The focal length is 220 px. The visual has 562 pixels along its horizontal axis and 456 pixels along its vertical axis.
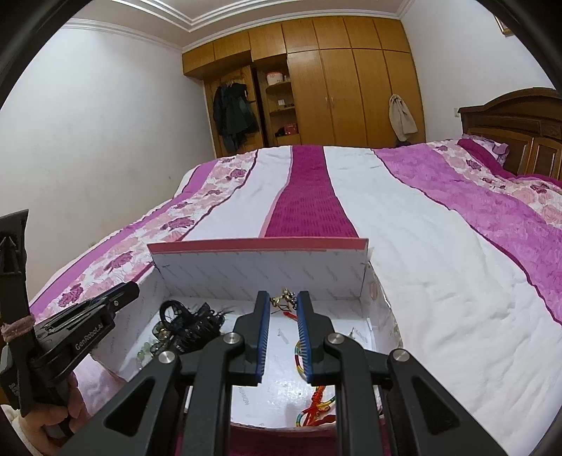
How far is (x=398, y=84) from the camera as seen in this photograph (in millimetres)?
1745

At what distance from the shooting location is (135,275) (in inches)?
13.03

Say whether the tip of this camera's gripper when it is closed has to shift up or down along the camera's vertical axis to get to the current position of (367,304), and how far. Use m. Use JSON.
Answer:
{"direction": "down", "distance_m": 0.028}

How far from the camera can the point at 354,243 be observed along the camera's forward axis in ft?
0.646

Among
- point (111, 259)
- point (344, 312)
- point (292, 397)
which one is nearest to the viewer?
point (292, 397)

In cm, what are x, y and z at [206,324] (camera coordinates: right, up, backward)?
(-7.1, -7.6, -18.6)

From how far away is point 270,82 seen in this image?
88.92 inches

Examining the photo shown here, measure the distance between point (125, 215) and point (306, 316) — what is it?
2024 mm

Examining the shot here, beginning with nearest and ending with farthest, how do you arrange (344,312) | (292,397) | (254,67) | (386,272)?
1. (292,397)
2. (344,312)
3. (386,272)
4. (254,67)

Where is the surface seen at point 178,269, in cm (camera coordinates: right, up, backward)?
(-13.4, -3.4, -25.9)

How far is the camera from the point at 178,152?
7.285 ft

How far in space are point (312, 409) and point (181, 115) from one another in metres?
2.990

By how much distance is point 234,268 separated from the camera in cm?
24.3

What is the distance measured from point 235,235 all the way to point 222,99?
296.0 cm

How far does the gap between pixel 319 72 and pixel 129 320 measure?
273.6 cm

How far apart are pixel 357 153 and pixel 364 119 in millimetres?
1509

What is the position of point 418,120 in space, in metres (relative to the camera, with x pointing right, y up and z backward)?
(1.656, 1.489, -1.899)

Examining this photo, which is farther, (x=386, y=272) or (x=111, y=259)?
(x=111, y=259)

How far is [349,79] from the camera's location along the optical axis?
6.081 ft

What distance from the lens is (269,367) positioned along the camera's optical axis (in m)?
0.173

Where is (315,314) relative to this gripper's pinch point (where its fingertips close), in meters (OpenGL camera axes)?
(0.015, 0.003, 0.032)

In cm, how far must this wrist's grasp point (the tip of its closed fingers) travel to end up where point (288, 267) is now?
10.1

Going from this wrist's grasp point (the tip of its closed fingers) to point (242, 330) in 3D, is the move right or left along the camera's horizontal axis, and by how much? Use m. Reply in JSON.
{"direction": "left", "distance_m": 0.017}

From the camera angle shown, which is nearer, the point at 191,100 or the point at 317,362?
the point at 317,362

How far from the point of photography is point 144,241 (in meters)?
0.484

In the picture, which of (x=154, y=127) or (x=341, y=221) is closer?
(x=341, y=221)

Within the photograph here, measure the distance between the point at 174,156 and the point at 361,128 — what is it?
2204 millimetres
